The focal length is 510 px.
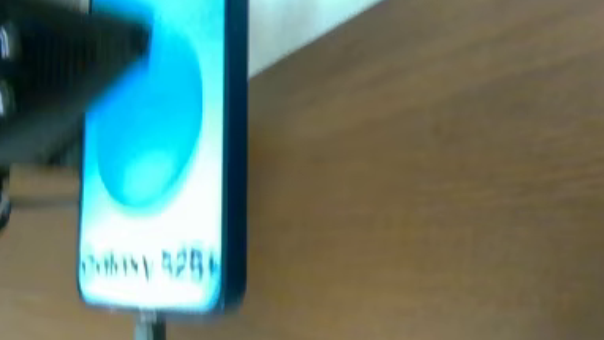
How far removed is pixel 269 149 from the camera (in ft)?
2.385

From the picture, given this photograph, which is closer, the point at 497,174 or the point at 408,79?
the point at 497,174

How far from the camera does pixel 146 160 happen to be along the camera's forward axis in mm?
152

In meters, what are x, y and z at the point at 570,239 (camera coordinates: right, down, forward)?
(0.169, 0.044, 0.319)

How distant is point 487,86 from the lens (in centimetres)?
41.8

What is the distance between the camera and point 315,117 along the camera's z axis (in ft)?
2.109

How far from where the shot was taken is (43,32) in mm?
173

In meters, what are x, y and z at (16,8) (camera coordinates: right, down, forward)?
(-0.098, -0.055, 0.180)

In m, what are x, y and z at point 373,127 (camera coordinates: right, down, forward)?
(0.074, -0.044, 0.533)

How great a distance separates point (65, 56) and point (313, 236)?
16.67 inches

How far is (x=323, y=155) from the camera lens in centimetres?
59.8

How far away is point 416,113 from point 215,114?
1.223 feet

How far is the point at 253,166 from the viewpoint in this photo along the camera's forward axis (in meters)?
0.752

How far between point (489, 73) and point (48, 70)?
0.347 metres

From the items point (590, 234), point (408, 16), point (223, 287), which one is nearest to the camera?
point (223, 287)

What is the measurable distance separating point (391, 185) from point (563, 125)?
16.9 centimetres

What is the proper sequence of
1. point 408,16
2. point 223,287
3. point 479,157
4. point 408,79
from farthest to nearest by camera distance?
1. point 408,16
2. point 408,79
3. point 479,157
4. point 223,287

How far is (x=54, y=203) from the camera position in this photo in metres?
0.860

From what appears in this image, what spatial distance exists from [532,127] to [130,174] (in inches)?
12.05

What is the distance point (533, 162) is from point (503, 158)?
0.084 ft

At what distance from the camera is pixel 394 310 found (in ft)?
1.406

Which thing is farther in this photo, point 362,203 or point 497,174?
point 362,203

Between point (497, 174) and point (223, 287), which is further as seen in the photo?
point (497, 174)
